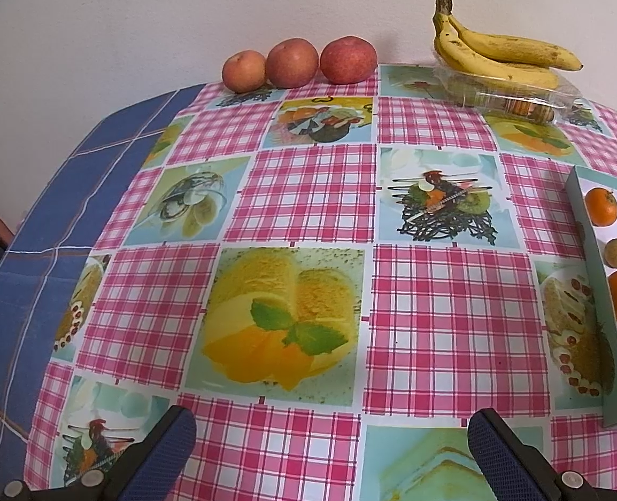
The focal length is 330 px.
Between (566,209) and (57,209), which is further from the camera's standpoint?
(57,209)

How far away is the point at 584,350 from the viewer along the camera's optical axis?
160 mm

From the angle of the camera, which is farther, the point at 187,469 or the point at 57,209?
the point at 57,209

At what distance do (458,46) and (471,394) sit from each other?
0.36 meters

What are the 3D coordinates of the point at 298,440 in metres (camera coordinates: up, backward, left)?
(-0.107, -0.164, 0.007)

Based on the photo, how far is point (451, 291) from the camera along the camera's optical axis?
207 millimetres

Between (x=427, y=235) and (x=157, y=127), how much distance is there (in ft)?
1.42

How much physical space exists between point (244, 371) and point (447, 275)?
15.2 cm

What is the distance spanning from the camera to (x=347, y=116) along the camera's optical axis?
353mm

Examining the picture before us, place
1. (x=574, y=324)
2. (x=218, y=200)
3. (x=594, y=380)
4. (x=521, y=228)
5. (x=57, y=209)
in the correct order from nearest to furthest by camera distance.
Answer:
(x=594, y=380), (x=574, y=324), (x=521, y=228), (x=218, y=200), (x=57, y=209)

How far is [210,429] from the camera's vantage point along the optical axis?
0.17 metres

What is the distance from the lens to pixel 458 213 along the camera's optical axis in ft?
0.81

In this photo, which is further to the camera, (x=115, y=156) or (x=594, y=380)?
(x=115, y=156)

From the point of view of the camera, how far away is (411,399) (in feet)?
0.55

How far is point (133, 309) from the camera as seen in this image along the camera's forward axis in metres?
0.24

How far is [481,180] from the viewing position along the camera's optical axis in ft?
0.87

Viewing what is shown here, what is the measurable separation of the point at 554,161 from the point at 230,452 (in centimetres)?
38.7

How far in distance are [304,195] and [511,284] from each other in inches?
7.23

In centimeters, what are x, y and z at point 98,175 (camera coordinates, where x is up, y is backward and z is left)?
(12.7, -41.3, 31.3)

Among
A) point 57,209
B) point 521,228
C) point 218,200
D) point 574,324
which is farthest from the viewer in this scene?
point 57,209

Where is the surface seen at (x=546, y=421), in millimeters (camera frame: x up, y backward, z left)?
(-97, -140, -146)

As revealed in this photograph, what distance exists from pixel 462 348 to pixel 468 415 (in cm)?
4.3

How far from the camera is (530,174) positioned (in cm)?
26.1
